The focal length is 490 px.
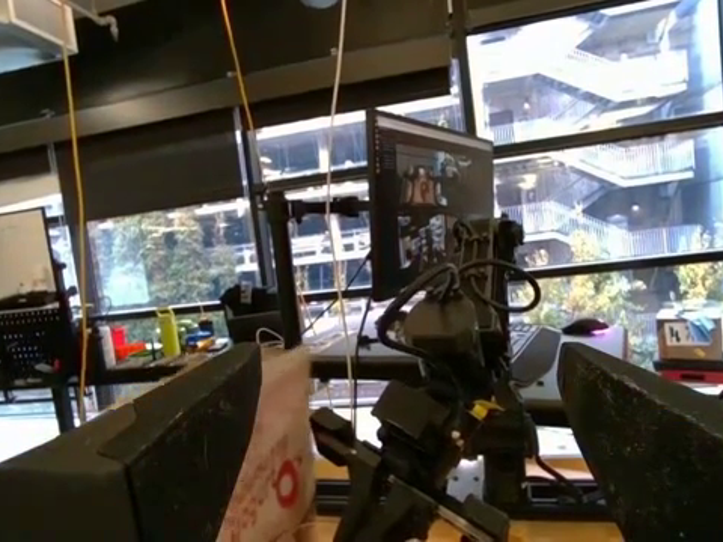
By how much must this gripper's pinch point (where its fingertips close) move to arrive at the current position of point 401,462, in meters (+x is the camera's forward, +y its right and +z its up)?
(0.268, 0.021, -0.130)

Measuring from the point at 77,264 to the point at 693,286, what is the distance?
415.4cm

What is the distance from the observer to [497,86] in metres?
3.044

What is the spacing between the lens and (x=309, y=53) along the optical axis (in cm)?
309.8

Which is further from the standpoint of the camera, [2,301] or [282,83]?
[282,83]

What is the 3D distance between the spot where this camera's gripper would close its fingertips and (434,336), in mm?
292

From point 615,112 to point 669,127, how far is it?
1.061 feet

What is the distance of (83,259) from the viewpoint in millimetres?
3510

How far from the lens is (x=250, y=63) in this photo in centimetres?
317.3

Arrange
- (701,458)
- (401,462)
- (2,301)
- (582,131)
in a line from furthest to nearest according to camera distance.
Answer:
(582,131) → (2,301) → (401,462) → (701,458)

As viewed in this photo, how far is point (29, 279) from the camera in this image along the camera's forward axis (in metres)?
3.408

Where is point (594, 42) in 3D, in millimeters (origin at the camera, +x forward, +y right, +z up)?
(2915, 1396, 1369)

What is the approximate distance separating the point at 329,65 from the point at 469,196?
2201 millimetres

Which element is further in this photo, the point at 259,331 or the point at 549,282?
the point at 549,282

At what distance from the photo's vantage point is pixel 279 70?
10.288ft

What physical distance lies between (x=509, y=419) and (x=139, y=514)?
63.5 centimetres

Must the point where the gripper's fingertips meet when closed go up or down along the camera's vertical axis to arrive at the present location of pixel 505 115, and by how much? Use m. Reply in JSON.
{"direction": "up", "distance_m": 0.998}

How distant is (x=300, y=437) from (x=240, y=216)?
3019mm

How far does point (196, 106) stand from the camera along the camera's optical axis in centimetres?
326.5

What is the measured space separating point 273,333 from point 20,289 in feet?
7.578

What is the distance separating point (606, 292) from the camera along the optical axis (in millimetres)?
3060

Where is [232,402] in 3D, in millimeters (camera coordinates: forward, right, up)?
(89, -24, -24)

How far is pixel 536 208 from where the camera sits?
122.26 inches

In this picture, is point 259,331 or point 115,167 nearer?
point 259,331

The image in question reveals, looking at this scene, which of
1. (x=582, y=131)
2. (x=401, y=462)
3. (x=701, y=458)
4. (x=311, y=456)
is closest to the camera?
(x=701, y=458)

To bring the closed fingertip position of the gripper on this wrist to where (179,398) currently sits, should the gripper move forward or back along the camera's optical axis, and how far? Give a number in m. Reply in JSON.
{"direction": "back", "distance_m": 0.034}

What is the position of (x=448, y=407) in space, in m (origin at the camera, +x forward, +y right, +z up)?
(0.361, 0.064, -0.101)
